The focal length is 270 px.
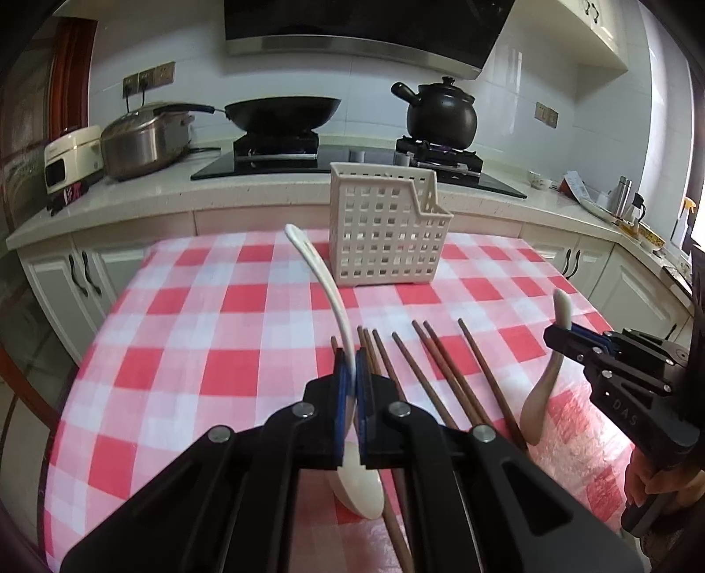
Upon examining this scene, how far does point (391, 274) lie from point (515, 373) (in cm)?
20.1

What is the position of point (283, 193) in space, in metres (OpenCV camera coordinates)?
(-0.115, -0.162, 0.429)

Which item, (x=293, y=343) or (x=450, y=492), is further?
(x=293, y=343)

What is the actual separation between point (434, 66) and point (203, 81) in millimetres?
838

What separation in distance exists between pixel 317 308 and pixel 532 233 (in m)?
0.595

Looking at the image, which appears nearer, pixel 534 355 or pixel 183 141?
pixel 534 355

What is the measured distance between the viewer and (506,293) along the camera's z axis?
0.377 metres

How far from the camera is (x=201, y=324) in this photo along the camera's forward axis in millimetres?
278

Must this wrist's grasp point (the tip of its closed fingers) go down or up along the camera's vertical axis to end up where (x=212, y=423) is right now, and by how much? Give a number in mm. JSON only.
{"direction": "down", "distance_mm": 77}

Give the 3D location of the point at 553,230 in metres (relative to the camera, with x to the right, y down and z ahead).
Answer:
(0.551, -0.163, 0.581)

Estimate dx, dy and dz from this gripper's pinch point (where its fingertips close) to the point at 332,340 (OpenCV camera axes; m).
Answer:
(-0.020, 0.017, 0.147)

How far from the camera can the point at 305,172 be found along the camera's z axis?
490 mm

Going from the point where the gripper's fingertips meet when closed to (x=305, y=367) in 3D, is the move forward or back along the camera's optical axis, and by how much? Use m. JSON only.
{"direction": "forward", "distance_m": 0.118}

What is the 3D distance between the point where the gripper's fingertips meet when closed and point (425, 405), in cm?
13.0

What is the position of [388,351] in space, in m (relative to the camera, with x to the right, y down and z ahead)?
(0.038, 0.063, 0.273)

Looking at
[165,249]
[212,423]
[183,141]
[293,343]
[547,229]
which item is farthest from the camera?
[183,141]

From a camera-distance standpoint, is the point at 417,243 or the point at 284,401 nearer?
the point at 284,401

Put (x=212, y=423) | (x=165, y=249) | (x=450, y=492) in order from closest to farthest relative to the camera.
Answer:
(x=450, y=492), (x=212, y=423), (x=165, y=249)

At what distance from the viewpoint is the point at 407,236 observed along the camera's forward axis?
0.323 m

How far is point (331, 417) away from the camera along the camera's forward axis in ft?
0.261

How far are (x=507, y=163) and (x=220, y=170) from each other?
1208 millimetres

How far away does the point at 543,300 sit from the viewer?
0.372 metres

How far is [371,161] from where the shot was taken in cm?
60.4

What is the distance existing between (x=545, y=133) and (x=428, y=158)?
93.0 cm

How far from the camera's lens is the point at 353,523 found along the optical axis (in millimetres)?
136

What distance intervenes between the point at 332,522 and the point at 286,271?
31.5 centimetres

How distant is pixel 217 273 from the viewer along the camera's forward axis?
1.185 ft
